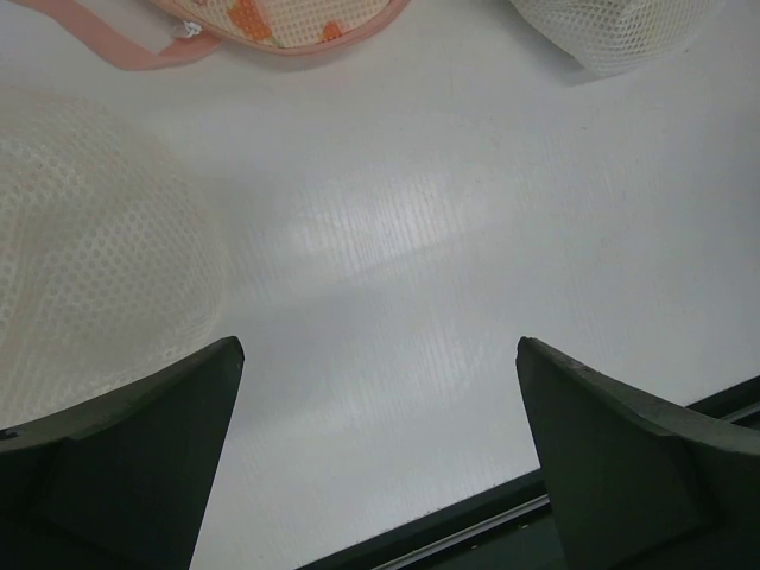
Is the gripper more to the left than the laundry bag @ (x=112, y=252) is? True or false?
false

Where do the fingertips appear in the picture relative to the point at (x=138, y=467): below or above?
The fingertips appear above the point at (x=138, y=467) in the picture.

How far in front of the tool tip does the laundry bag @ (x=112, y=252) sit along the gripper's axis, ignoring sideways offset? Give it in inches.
2.2 inches along the approach axis.

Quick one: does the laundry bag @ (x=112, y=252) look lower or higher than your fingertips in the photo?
The laundry bag @ (x=112, y=252) is higher in the photo.

